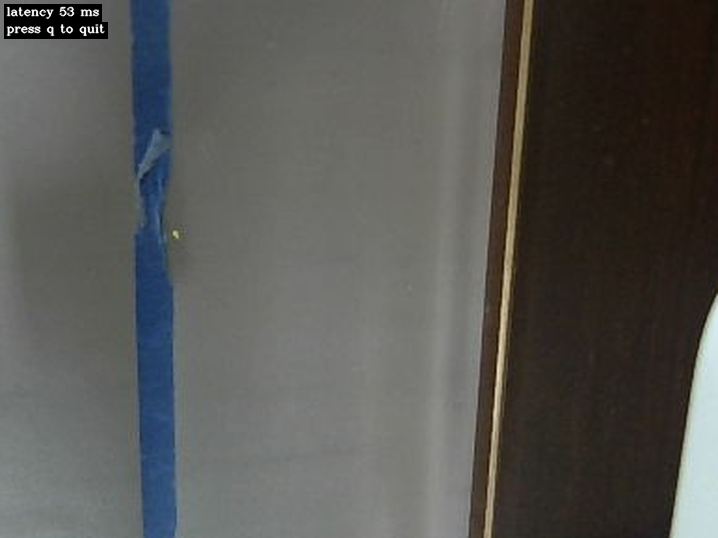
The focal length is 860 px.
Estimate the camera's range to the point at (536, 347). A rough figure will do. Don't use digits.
Twenty-four centimetres.
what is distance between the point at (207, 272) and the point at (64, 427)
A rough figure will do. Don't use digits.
Six centimetres.
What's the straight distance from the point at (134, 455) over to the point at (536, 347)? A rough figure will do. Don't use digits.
Twelve centimetres.
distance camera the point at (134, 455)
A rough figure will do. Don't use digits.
Twenty-five centimetres.
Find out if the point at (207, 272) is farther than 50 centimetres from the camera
No.
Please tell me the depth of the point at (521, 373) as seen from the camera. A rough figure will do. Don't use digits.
Twenty-five centimetres.
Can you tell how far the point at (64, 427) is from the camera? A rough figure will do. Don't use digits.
Twenty-four centimetres.
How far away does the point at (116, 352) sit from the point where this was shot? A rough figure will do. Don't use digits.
Twenty-four centimetres.
